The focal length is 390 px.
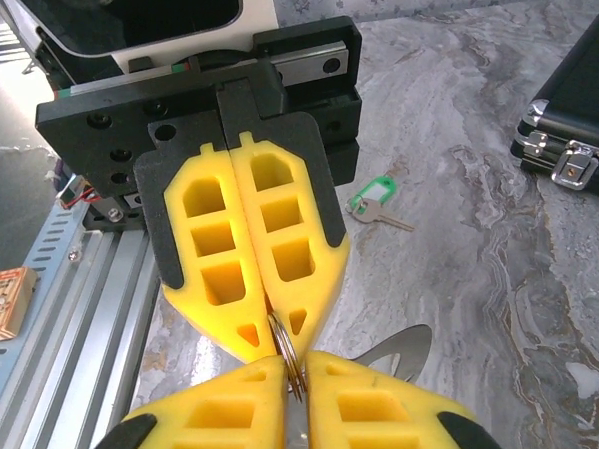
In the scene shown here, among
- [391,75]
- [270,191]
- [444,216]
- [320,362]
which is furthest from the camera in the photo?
[391,75]

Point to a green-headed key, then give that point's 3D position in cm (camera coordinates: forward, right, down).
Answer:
(372, 194), at (35.5, 6.6, -2.7)

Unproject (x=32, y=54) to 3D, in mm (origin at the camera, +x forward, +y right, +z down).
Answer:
(310, -217, -138)

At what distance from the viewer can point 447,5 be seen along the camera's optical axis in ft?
1.980

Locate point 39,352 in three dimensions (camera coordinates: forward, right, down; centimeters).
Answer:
(29.3, -19.9, 9.8)

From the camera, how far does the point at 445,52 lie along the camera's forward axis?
0.496 metres

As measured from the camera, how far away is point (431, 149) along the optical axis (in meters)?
0.385

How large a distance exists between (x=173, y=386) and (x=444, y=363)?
182 mm

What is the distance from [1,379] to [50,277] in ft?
0.287

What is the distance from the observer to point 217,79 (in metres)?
0.115

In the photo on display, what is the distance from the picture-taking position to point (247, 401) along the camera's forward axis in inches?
2.74

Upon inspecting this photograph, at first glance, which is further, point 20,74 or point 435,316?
point 20,74

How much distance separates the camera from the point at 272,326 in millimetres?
99

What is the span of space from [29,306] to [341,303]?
0.259m

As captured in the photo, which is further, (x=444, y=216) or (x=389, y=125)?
(x=389, y=125)

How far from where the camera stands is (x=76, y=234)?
1.206 ft

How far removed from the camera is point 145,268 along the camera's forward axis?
335 mm

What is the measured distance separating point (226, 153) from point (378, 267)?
0.726 ft
